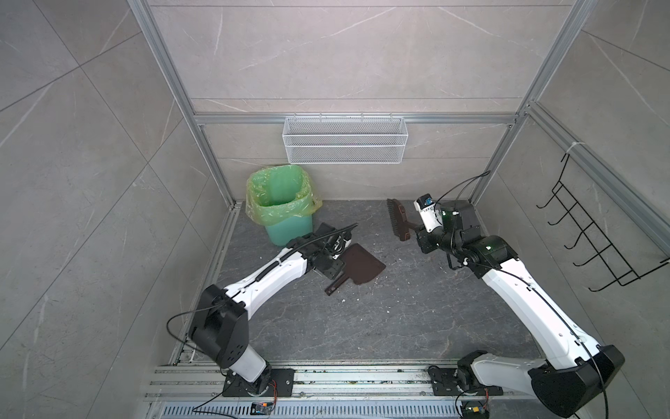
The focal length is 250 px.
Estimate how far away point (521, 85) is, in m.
0.86
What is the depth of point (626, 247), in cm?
61.3
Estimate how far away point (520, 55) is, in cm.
79.7
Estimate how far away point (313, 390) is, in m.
0.74
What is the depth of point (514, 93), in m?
0.88
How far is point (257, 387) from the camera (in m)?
0.66
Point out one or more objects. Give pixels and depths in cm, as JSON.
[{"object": "white wire mesh basket", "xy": [305, 144], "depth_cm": 95.5}, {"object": "black wire hook rack", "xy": [605, 250], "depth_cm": 63.5}]
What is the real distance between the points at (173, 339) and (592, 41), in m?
1.22
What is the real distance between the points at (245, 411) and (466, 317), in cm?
75.0
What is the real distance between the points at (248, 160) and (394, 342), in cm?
90.2
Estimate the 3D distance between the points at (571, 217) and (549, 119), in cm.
32.0
